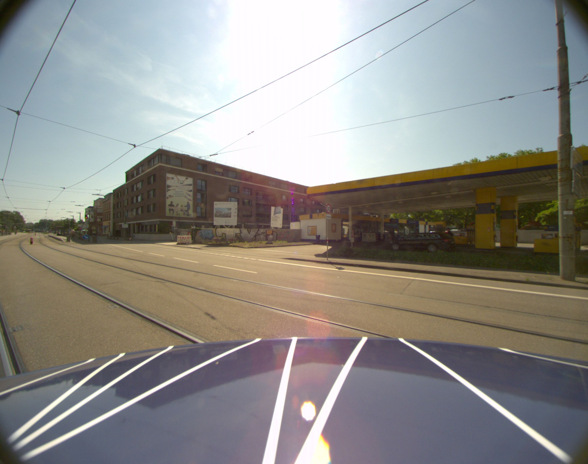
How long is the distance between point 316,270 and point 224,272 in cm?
393

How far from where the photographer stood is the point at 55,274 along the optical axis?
8.01m

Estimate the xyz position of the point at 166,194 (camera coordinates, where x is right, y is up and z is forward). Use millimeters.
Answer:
(-24751, 7581, 39850)

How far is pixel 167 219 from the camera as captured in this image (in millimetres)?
39892

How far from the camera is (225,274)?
8.25m

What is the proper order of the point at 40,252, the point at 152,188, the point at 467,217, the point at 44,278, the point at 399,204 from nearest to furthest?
the point at 44,278 → the point at 40,252 → the point at 399,204 → the point at 152,188 → the point at 467,217

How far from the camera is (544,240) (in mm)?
12695

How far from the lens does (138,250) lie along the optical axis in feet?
60.5

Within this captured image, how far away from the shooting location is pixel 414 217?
44.1 meters

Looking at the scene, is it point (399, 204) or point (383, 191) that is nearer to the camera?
point (383, 191)

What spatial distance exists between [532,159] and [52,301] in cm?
1935

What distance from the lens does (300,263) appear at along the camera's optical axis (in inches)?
478

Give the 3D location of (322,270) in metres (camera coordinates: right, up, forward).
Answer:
(1.24, -1.63, 9.33)

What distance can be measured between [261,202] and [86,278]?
175ft

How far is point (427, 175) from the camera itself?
43.1 ft

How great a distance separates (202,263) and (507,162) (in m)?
17.3

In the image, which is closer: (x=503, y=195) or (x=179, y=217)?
(x=503, y=195)

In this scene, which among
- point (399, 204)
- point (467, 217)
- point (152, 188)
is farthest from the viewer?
point (467, 217)

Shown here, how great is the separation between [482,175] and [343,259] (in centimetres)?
906

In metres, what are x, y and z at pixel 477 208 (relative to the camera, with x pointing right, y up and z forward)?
(13.44, 1.88, 15.22)

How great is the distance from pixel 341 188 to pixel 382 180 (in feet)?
10.1

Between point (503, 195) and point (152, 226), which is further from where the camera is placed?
point (152, 226)

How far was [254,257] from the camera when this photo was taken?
15.0 m
